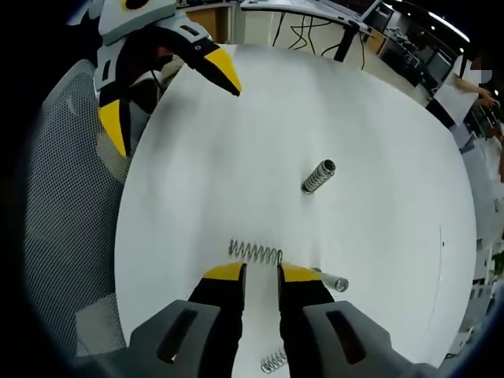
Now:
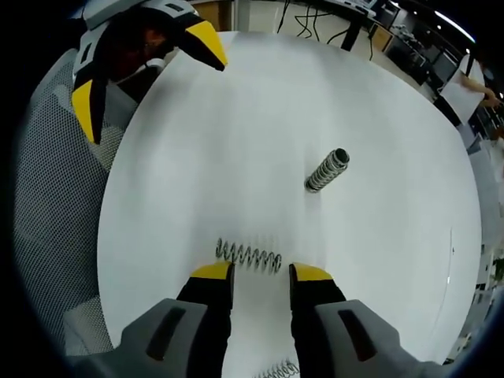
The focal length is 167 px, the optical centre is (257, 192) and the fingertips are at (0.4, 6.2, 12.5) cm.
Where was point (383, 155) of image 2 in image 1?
[370, 160]
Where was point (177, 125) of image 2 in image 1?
[189, 139]
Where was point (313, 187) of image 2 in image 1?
[307, 189]
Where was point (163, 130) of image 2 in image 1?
[175, 143]
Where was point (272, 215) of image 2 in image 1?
[273, 215]
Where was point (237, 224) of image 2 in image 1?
[240, 226]
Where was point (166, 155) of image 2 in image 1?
[178, 165]
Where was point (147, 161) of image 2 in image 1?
[161, 171]
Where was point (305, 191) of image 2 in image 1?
[302, 193]
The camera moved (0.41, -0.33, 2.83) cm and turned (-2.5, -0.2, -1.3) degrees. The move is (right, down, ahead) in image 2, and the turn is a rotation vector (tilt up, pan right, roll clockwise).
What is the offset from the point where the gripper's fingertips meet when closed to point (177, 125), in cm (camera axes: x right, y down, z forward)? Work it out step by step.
Same point in image 1: (189, 139)
Lens distortion: too large to triangulate
Depth by eye: about 16.2 cm
Right of the camera: about -9.0 cm
Down from the camera: about -7.5 cm
From the fingertips = (right, down, depth) - fingertips = (-9.0, -7.5, 16.2) - (0.4, 6.2, 12.5) = (-9.4, -13.7, 3.7) cm
Between the fingers? no
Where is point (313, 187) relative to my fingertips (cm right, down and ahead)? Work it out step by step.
Same point in image 1: (307, 189)
Lens distortion: small
With the camera's turn undone = (307, 189) rotated by (2.5, 0.2, 1.3) degrees = (308, 183)
Parallax in x = 308 - 313 = -5 px, too small to triangulate
Depth by eye: about 14.2 cm
Right of the camera: about 4.9 cm
Down from the camera: about -0.5 cm
From the fingertips = (right, down, depth) - fingertips = (4.9, -0.5, 14.2) - (0.4, 6.2, 12.5) = (4.5, -6.7, 1.7) cm
Between the fingers? no
